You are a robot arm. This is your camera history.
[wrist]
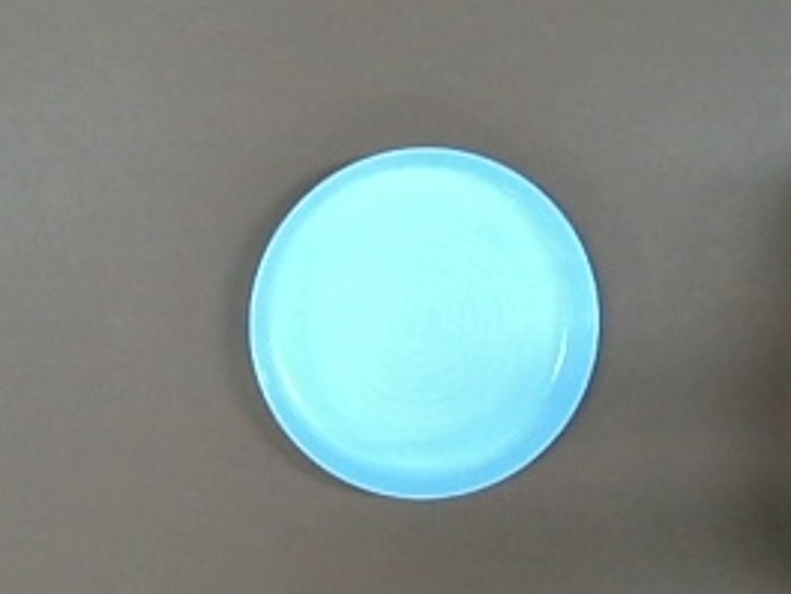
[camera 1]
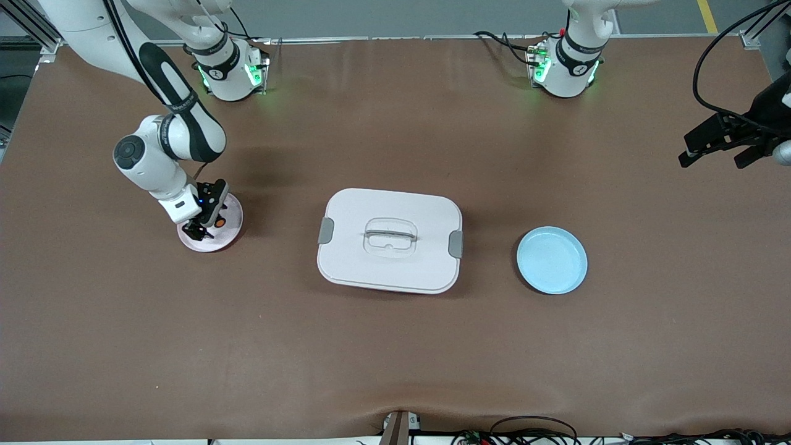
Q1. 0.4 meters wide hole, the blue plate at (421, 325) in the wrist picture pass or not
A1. yep

